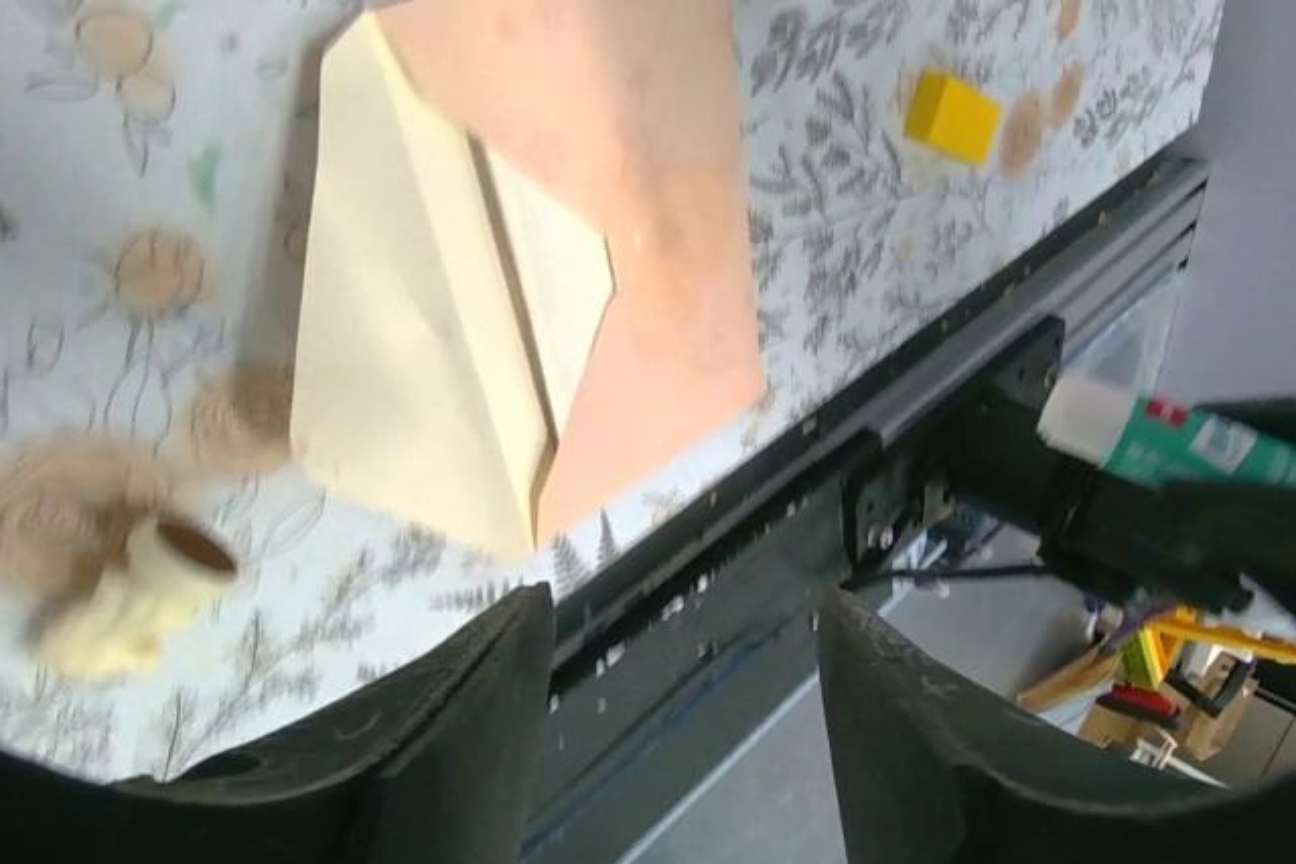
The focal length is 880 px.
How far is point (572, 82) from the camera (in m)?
0.232
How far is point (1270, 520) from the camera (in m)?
0.183
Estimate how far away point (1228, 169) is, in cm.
60.9
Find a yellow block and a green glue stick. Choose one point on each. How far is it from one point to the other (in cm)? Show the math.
Yellow block: pixel (956, 112), depth ≈ 34.5 cm
Green glue stick: pixel (1153, 441), depth ≈ 19.8 cm
Difference across the image ≈ 14.0 cm
Depth difference = 34.5 - 19.8 = 14.7 cm
Straight-line distance = sqrt(difference across the image^2 + depth difference^2) = sqrt(14.0^2 + 14.7^2) = 20.3 cm
